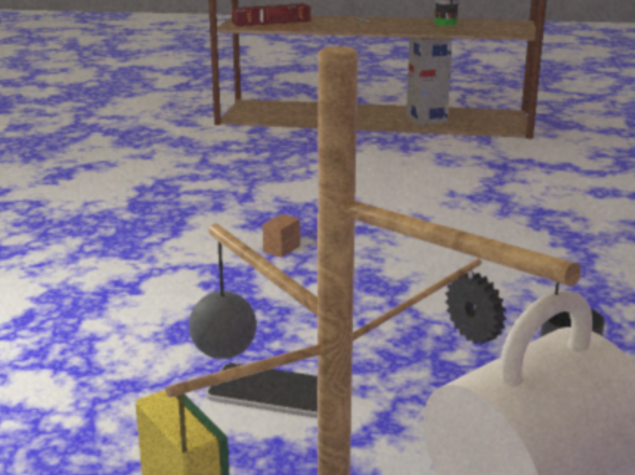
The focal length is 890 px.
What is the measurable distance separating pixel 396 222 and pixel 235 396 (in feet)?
1.99

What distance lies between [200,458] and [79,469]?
1.451 ft

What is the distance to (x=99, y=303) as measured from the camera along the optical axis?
50.68 inches

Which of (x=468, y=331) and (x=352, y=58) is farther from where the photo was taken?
(x=468, y=331)

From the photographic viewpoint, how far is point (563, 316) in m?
1.12

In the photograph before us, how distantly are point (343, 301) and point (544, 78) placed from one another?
2093 mm

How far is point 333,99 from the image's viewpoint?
20.38 inches

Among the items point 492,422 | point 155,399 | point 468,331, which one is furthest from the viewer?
point 468,331

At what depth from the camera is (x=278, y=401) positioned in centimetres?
104.9

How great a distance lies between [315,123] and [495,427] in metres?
1.72

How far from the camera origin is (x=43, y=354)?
45.54 inches

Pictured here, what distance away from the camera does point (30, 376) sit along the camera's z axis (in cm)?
110.9

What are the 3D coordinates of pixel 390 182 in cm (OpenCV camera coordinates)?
(14.3, -10.9, 174.9)

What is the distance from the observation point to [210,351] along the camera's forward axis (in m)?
0.72

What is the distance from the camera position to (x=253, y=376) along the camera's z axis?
109.7 cm

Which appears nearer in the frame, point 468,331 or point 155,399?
point 155,399

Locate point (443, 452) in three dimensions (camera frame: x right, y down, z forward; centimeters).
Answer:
(6.4, 10.9, 45.6)
